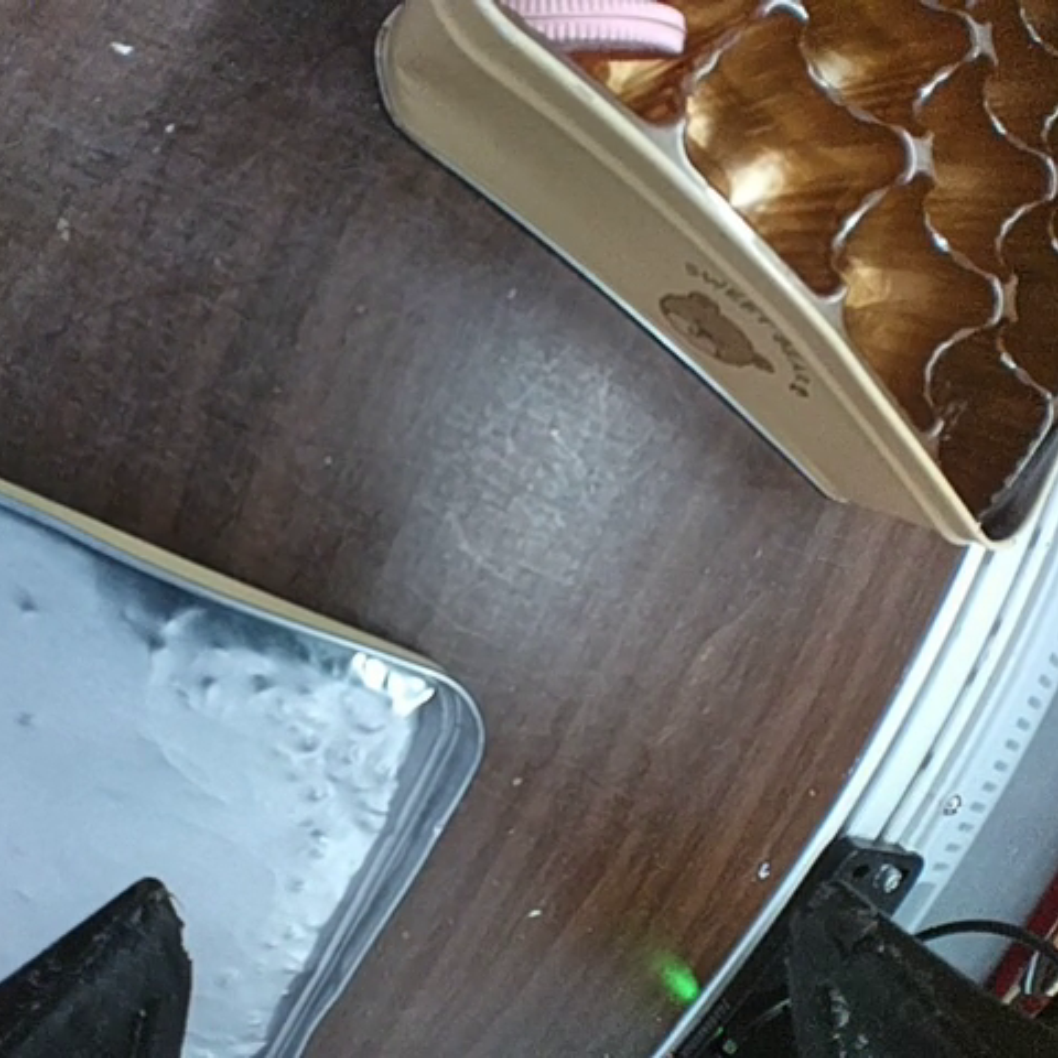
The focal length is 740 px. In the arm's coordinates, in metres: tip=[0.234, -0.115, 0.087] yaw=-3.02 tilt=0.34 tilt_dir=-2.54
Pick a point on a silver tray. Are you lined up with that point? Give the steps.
Silver tray: at (25, 715)
Spot straight below the gripper: (386, 695)
Offset right in the picture ≈ -0.083 m
Offset up in the picture ≈ 0.002 m
Picture right, in the arm's axes = (cos(yaw), sin(yaw)) = (cos(-3.02), sin(-3.02)) = (-0.993, -0.121)
Picture up, in the arm's axes = (-sin(yaw), cos(yaw)) = (0.121, -0.993)
Move = offset right × picture right + offset up × picture up = -0.083 × (-0.993, -0.121) + 0.002 × (0.121, -0.993) = (0.083, 0.008) m
Target = tip + move = (0.234, -0.115) + (0.083, 0.008) = (0.317, -0.107) m
Length of the move = √(0.083² + 0.008²) = 0.083 m
Lined up (within 0.02 m)? 0.083 ≥ 0.02, so no
